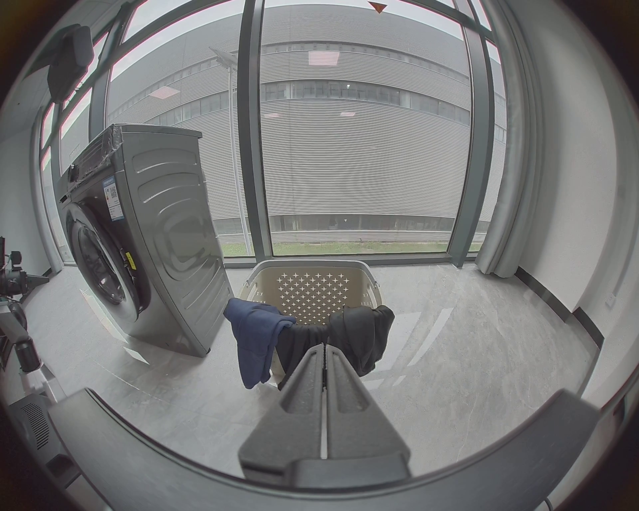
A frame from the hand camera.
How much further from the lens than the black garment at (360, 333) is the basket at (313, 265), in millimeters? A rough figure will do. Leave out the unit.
245
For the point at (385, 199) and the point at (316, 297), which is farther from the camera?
point at (385, 199)
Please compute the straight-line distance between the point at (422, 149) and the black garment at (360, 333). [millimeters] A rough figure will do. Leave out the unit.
1175
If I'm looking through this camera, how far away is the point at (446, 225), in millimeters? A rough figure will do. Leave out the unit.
1176
